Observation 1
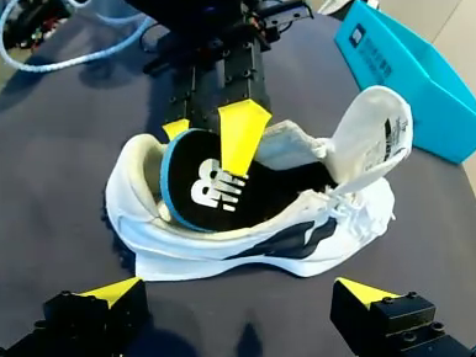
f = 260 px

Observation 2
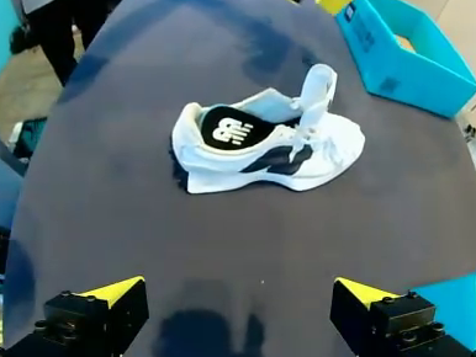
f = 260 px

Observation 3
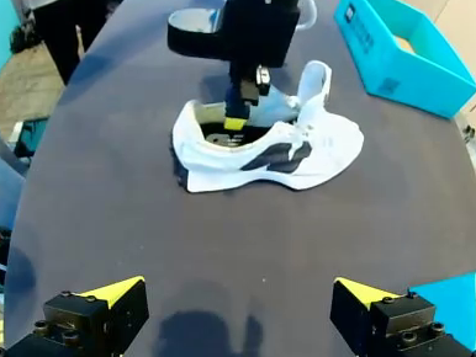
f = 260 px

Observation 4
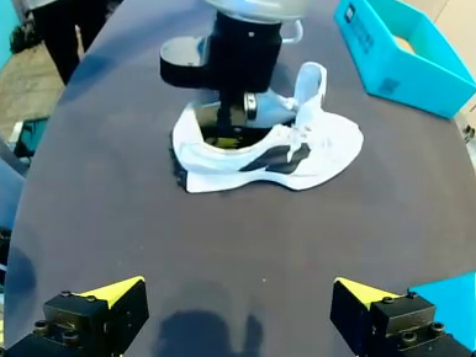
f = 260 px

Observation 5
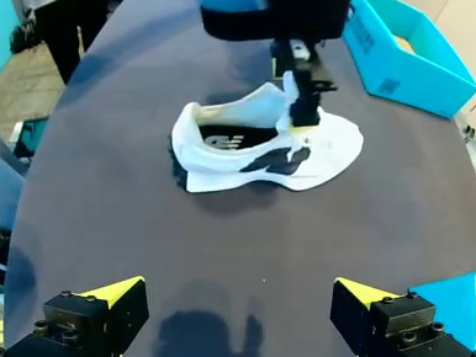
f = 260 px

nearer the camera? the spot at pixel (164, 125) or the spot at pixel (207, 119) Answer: The spot at pixel (207, 119)
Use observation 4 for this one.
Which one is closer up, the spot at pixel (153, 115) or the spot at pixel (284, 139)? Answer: The spot at pixel (284, 139)
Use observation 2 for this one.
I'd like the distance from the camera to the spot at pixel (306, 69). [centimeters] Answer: Roughly 50cm
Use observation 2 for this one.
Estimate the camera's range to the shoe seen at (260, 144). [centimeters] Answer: Roughly 29cm
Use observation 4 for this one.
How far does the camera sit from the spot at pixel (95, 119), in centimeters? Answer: Roughly 40cm
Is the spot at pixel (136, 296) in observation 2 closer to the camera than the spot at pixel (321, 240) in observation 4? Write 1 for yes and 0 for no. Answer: 1
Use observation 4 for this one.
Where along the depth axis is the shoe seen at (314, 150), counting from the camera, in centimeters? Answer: Roughly 34cm
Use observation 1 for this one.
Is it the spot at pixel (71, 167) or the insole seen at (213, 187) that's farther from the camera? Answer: The spot at pixel (71, 167)
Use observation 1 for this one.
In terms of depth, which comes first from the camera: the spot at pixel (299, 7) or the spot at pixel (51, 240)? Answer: The spot at pixel (299, 7)
